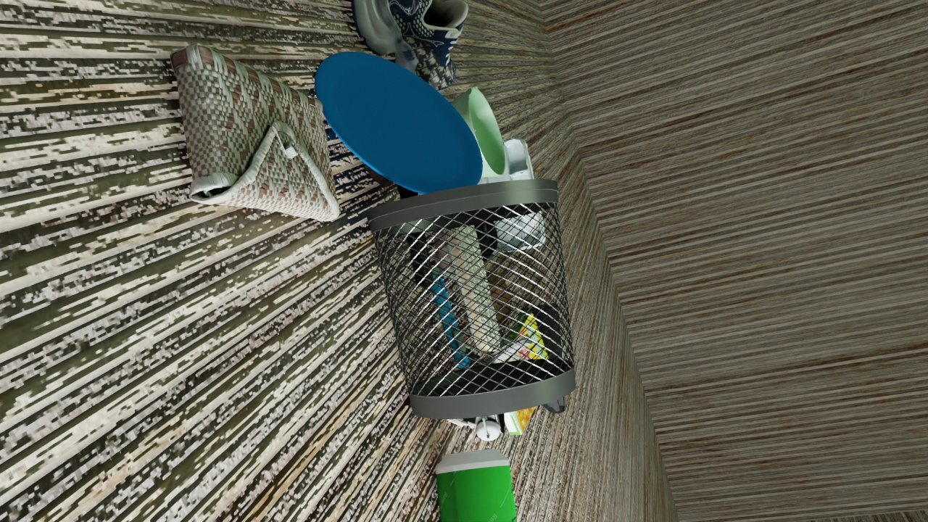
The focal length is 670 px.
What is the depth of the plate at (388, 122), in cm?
77.9
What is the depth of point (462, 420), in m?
0.857
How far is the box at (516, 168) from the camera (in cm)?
119.8
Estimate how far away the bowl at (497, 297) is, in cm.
116.3
